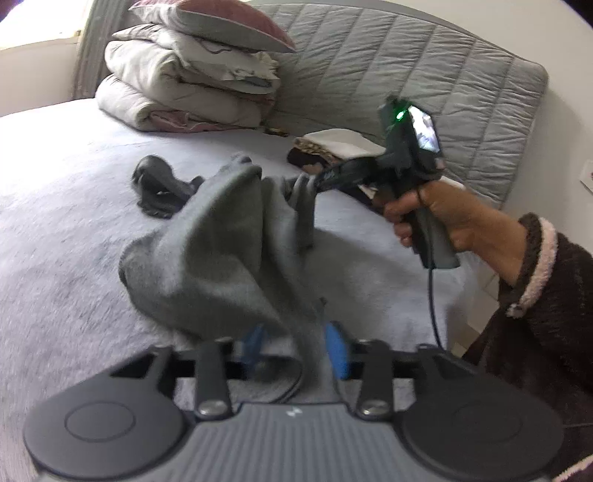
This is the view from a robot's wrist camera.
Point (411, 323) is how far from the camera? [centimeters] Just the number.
28.8
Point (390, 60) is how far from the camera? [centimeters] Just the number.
68.8
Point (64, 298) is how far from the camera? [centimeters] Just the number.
17.9
